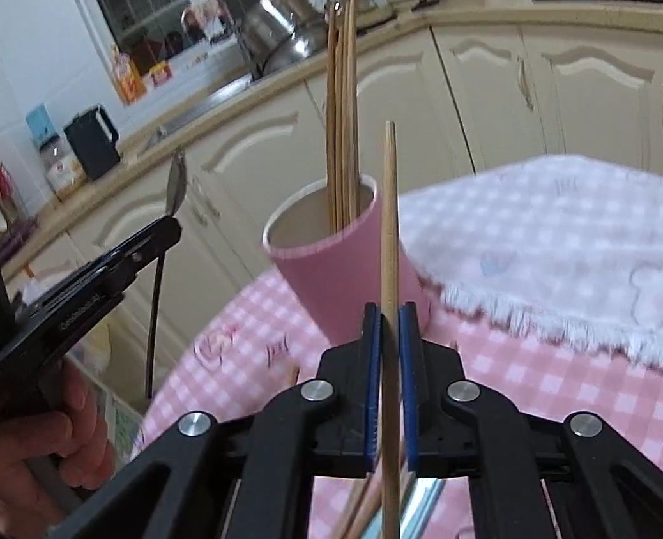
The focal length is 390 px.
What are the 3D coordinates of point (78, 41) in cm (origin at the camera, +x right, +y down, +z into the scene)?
(-106.6, -84.0, 114.9)

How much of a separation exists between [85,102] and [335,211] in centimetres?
156.4

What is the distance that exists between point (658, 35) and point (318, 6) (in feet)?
4.496

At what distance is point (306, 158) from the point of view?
1.122m

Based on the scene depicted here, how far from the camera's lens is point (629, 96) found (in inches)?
20.49

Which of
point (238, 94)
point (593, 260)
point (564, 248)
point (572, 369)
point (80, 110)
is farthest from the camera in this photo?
point (80, 110)

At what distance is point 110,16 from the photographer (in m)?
1.217

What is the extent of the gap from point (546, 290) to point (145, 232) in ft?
0.862

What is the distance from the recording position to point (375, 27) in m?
1.005

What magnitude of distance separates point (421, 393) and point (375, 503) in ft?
0.506

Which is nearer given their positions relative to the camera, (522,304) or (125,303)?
(522,304)

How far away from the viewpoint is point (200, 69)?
1.391 metres

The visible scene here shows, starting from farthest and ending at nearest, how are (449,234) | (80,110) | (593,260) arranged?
(80,110)
(449,234)
(593,260)

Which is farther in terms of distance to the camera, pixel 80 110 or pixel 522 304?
pixel 80 110

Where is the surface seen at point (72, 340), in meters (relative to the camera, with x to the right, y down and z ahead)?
(-0.118, 0.036, 0.150)

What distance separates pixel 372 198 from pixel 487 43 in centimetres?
86.7

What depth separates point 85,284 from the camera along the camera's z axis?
157 millimetres

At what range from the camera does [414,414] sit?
7.9 centimetres

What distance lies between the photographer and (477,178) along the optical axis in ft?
1.243

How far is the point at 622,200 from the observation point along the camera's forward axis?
25.9 centimetres

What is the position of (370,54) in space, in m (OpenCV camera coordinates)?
(0.097, -0.615, 1.015)

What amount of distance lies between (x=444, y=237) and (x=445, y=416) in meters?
0.274

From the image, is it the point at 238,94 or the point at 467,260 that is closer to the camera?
the point at 467,260
